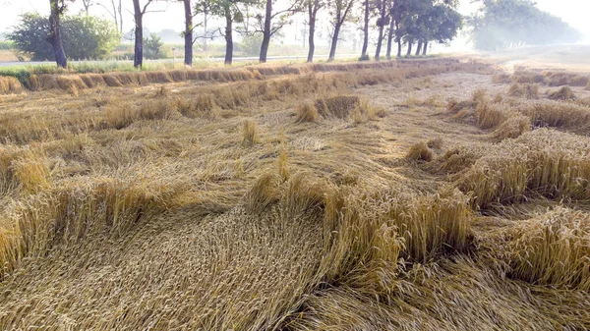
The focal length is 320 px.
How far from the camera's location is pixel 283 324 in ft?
5.14

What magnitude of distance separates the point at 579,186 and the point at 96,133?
18.7ft

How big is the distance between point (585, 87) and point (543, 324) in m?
13.5

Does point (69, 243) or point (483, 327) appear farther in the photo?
point (69, 243)

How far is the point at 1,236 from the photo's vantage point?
1821 mm

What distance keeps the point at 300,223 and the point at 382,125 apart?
3.72m

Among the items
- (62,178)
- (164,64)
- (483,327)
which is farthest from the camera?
(164,64)

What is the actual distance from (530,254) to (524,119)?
3.93m

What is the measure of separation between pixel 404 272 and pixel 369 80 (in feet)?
37.1

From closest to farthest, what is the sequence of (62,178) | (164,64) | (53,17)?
(62,178)
(53,17)
(164,64)

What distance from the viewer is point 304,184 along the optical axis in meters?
2.50

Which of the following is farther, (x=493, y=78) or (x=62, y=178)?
(x=493, y=78)

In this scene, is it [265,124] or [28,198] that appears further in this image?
[265,124]

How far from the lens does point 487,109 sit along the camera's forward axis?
5.69 metres

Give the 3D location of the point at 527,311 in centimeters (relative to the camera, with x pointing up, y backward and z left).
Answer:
(-72, -157, -114)

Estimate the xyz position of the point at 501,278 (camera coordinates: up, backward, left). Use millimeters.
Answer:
(-631, -1788, -1149)

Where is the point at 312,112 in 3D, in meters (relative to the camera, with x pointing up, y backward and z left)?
(0.94, -5.68, -0.30)

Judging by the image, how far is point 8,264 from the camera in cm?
180

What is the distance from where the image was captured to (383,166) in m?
3.61

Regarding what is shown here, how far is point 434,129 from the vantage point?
5543 millimetres

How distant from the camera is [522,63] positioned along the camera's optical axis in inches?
1128

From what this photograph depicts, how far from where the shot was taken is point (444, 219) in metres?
2.05

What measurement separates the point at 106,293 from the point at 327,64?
679 inches
